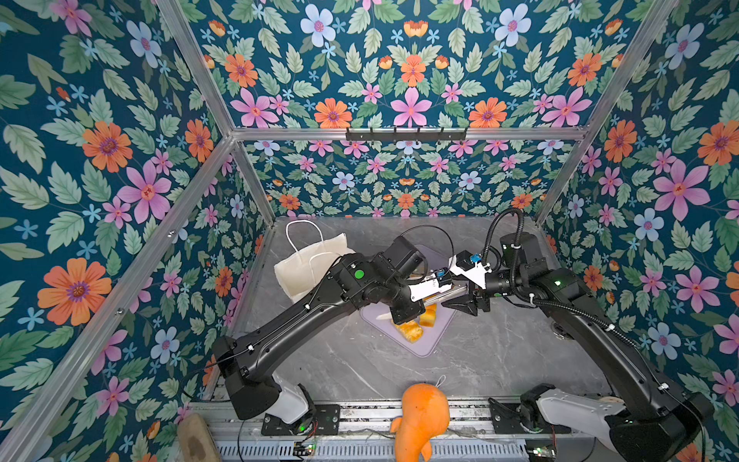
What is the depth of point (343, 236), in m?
0.82
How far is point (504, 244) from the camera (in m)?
0.57
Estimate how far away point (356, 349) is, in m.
0.89
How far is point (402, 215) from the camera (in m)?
1.27
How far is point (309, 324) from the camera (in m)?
0.43
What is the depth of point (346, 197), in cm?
118.2
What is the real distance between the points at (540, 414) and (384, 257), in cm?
52.6
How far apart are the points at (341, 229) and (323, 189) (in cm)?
18.1
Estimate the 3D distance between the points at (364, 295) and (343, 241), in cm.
40.4
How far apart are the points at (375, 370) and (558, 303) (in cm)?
56.8
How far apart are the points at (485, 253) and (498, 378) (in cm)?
47.9
